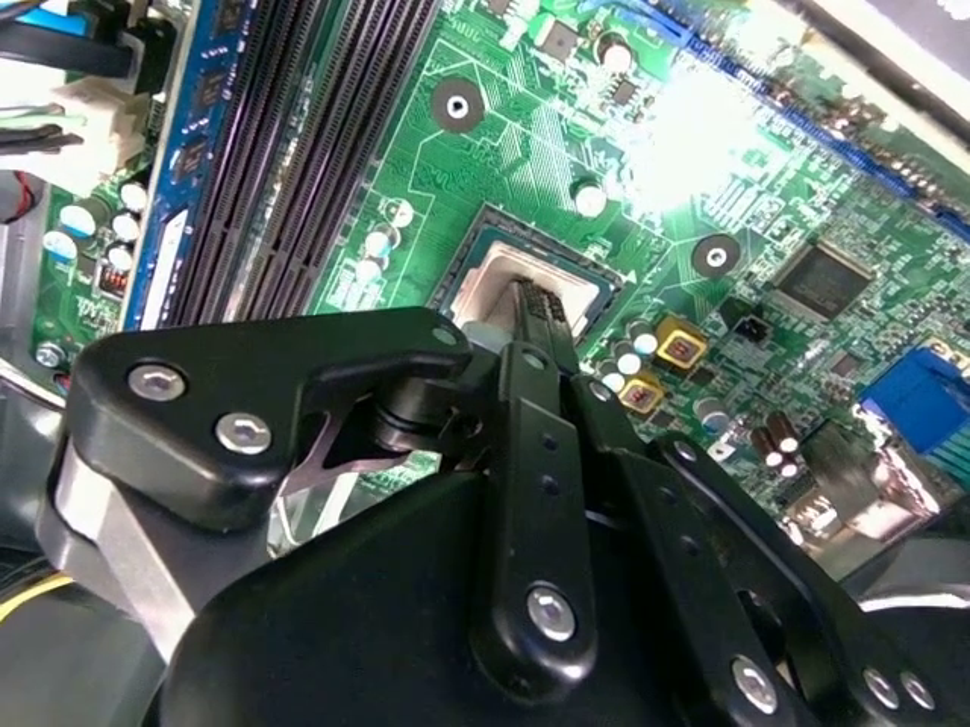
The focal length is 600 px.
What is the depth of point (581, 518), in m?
0.08
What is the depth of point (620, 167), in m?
0.14
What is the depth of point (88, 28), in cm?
11.0
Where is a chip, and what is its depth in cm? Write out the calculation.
Location: (820, 283)
Edges: (799, 312), (841, 255)
Span in pixels = √((841 − 799)² + (312 − 255)²) = 71 px
Actual span ≈ 1.8 cm
Distance = focal length × actual span / span in pixels = 600 × 1.8 / 71 = 15.2 cm
